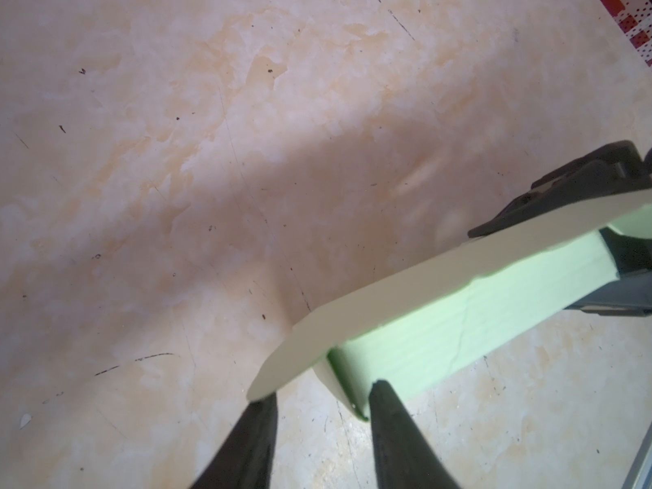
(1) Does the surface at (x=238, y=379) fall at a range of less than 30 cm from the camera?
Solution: yes
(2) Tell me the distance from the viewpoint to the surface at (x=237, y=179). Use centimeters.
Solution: 22.9 cm
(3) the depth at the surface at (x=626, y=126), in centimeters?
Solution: 37.3 cm
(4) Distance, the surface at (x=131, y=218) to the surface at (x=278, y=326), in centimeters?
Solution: 13.4 cm
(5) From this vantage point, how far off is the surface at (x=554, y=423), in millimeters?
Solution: 264 mm
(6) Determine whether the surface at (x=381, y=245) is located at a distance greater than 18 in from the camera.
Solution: no
